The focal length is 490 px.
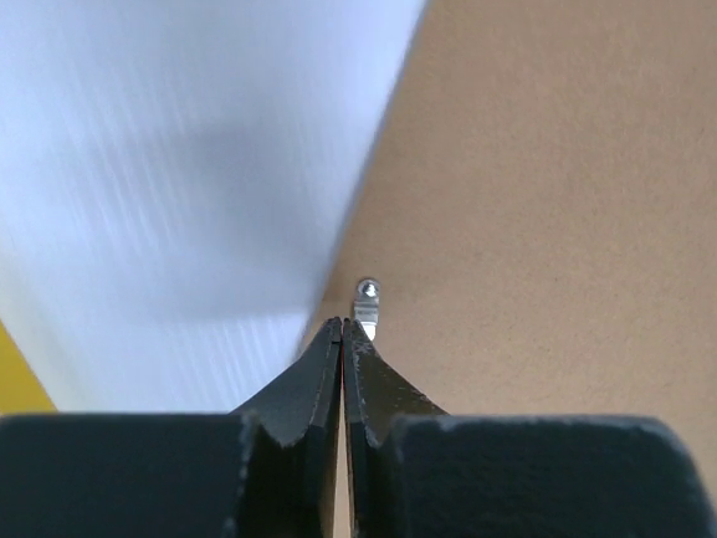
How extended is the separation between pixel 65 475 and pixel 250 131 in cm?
11.3

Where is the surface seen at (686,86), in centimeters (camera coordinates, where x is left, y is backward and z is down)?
(-9.8, -15.1, -5.5)

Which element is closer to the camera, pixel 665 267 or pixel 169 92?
pixel 169 92

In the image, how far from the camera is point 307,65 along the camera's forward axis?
0.416 ft

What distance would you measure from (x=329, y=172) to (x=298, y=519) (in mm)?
108

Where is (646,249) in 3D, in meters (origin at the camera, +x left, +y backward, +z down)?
(-0.100, -0.175, -0.007)

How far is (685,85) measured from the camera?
0.151 m

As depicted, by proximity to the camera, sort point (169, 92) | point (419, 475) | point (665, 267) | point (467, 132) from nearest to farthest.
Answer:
point (419, 475), point (169, 92), point (467, 132), point (665, 267)

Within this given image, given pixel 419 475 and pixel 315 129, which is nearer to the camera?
pixel 419 475

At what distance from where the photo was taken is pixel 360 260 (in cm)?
16.1

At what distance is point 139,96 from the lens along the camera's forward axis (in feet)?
0.413

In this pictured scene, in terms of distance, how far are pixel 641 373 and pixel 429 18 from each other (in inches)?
6.21

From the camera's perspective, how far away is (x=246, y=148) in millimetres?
137

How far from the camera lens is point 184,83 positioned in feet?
0.412

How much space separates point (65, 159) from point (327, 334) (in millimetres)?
84

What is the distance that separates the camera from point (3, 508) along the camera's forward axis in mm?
31

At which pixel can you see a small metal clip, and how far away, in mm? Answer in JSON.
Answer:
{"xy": [367, 303], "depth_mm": 168}

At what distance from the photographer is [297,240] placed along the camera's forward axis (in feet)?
0.505
